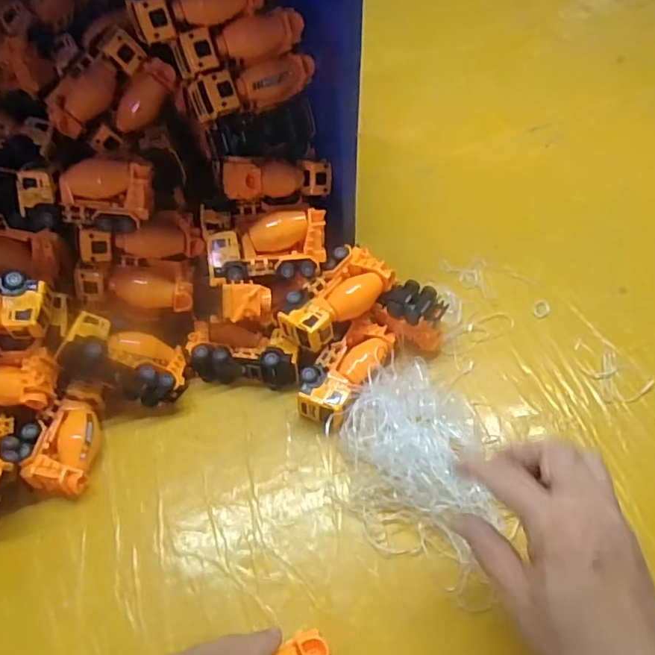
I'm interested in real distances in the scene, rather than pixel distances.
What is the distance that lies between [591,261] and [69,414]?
0.528 metres

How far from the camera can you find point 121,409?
48.2 centimetres

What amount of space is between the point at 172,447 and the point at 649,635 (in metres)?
0.353

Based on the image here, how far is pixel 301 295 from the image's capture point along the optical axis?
47.6 cm

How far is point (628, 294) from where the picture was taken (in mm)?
555

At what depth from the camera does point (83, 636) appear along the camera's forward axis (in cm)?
38.6

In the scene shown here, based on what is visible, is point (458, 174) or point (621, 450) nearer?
point (621, 450)

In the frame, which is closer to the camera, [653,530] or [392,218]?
[653,530]

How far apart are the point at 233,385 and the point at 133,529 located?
0.472 feet

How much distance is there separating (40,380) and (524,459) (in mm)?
367

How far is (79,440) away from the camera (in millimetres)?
448

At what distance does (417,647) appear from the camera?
375 millimetres

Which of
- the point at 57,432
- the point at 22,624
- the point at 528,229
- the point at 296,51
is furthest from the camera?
the point at 528,229

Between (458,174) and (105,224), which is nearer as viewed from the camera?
(105,224)

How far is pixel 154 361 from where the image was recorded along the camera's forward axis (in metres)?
0.472

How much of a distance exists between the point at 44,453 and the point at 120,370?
0.087m

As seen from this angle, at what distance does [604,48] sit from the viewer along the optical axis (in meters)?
0.827

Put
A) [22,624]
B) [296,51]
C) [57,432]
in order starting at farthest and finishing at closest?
[296,51]
[57,432]
[22,624]

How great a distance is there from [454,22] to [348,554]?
78.4 cm

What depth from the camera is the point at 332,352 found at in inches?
18.93

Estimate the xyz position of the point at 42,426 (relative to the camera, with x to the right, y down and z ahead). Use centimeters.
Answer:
(-23.2, 8.0, 44.4)

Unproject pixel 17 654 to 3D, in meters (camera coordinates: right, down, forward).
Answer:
(-0.215, 0.227, 0.381)

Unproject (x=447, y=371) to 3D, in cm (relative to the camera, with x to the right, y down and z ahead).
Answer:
(10.9, 4.0, 50.2)
